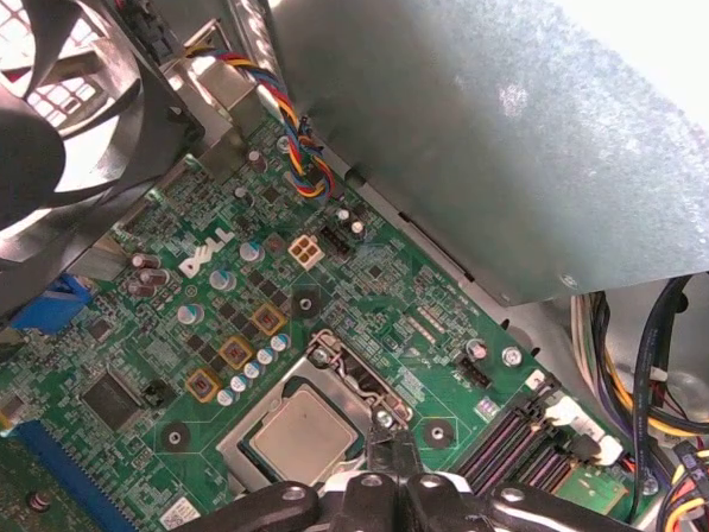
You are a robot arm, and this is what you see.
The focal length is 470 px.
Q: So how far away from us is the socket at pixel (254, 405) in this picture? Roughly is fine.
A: Somewhere near 0.19 meters.
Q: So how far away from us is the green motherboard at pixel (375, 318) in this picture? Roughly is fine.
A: Somewhere near 0.20 meters.
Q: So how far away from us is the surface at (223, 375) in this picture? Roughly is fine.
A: Somewhere near 0.20 meters.
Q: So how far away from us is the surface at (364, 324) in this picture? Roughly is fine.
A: Somewhere near 0.20 meters.
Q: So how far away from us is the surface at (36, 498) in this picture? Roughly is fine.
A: Somewhere near 0.16 meters.
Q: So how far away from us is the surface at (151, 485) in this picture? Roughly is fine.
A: Somewhere near 0.19 meters.
